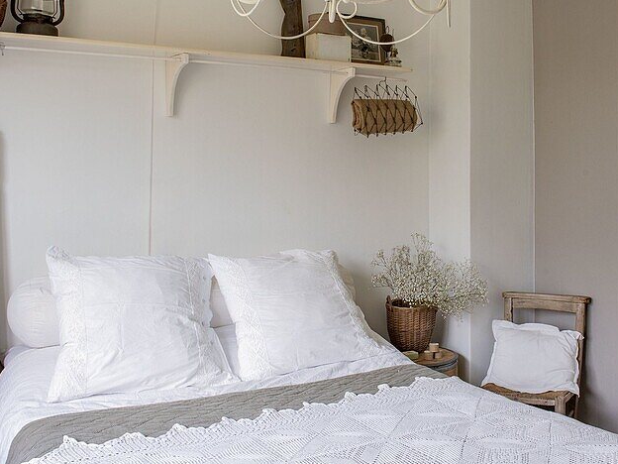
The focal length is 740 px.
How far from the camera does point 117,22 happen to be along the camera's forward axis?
10.2ft

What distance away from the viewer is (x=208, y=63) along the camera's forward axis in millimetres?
3280

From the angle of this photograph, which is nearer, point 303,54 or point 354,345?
point 354,345

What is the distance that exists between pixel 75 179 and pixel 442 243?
68.4 inches

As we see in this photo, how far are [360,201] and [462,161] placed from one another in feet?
1.75

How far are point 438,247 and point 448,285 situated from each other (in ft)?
1.24

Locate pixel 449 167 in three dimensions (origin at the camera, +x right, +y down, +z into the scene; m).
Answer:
(0.70, -0.32, 3.65)

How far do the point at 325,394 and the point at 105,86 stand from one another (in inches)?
61.2

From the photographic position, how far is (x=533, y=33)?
3620mm

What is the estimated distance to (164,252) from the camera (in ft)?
10.6

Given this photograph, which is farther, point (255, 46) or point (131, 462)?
point (255, 46)

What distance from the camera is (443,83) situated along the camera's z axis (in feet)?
12.0

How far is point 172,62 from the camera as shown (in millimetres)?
3098

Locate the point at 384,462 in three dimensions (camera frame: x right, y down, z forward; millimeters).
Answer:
(192, 573, 1888)

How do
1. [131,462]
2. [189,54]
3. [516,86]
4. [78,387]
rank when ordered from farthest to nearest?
[516,86] → [189,54] → [78,387] → [131,462]

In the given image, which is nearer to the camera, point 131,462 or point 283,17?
point 131,462

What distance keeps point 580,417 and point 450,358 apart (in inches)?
29.1

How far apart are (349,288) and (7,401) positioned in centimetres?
134

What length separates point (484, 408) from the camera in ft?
7.51

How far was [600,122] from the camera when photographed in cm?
327

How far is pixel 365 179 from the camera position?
3.64 metres

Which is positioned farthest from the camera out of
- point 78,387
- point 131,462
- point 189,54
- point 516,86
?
point 516,86

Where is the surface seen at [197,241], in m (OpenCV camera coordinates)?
(-0.47, 0.04, 3.29)
